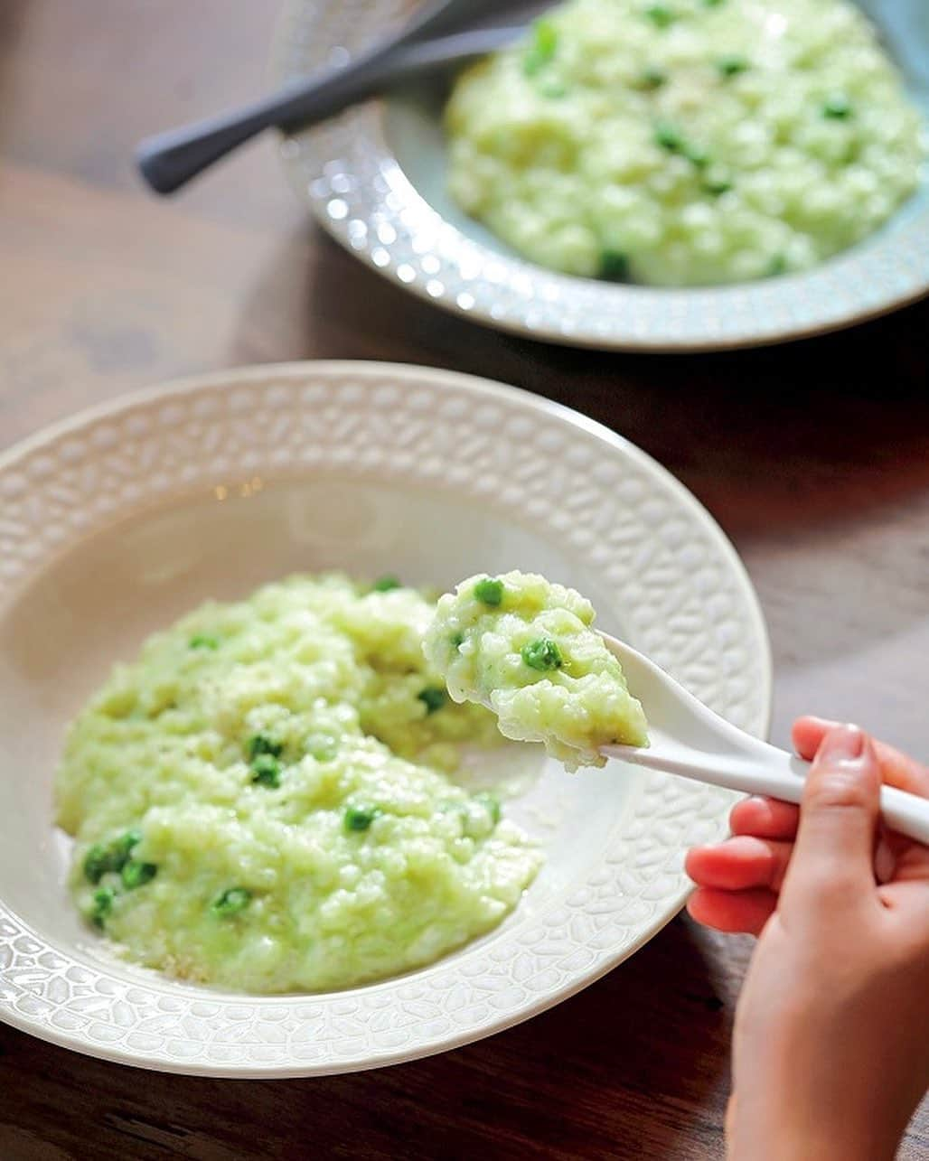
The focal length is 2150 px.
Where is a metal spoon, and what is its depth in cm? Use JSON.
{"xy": [314, 100], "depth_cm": 74.3}
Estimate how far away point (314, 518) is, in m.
0.639
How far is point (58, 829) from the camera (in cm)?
57.7
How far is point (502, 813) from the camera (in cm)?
57.4
